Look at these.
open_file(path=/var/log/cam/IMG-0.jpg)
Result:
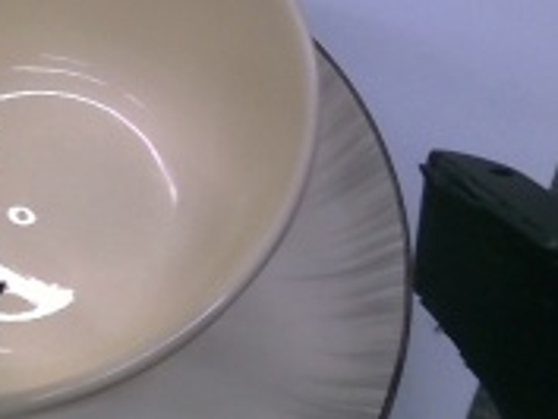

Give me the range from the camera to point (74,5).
16.5 centimetres
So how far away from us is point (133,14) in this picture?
16.3 centimetres
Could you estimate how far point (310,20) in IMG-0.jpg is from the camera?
22.4 centimetres
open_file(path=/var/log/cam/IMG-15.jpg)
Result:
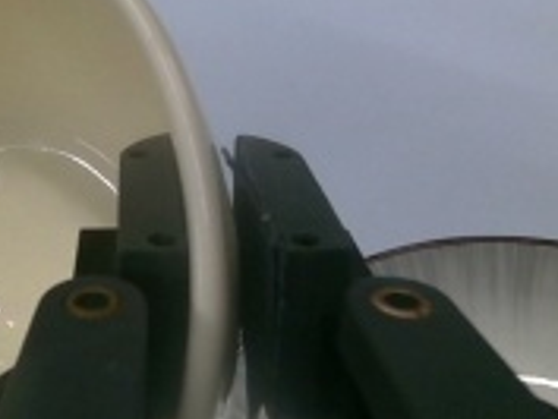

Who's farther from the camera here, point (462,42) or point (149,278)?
point (462,42)
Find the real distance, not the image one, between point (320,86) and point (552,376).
12.9 centimetres
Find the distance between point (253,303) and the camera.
8.0 centimetres
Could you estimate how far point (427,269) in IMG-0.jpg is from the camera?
10.4 centimetres
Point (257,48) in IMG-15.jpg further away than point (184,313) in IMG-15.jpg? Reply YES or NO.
YES
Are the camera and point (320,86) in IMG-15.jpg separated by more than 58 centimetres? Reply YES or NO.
NO
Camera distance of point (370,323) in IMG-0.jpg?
16.5 centimetres
